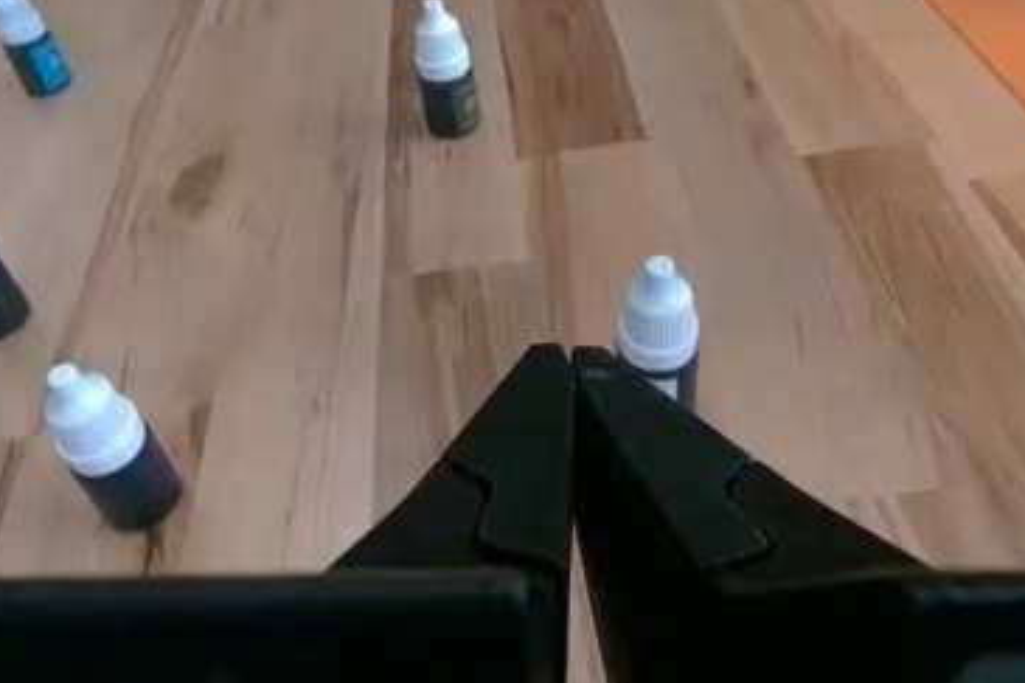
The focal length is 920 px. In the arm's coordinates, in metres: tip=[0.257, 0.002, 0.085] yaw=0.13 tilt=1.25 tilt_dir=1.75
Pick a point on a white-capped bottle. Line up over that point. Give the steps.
White-capped bottle: pixel (658, 324)
Going straight down, the gripper lands: below the image
Offset right in the image ≈ 0.020 m
Offset up in the image ≈ 0.065 m
Image right, in the arm's axes = (cos(yaw), sin(yaw)) = (cos(0.13), sin(0.13)) = (0.992, 0.130)
Image up, in the arm's axes = (-sin(yaw), cos(yaw)) = (-0.130, 0.992)
Move = offset right × image right + offset up × image up = 0.020 × (0.992, 0.130) + 0.065 × (-0.130, 0.992) = (0.011, 0.067) m
Goal = tip + move = (0.257, 0.002) + (0.011, 0.067) = (0.268, 0.069) m
Distance to move = √(0.011² + 0.067²) = 0.068 m
Lined up before the move (within 0.02 m)? 0.068 ≥ 0.02, so no
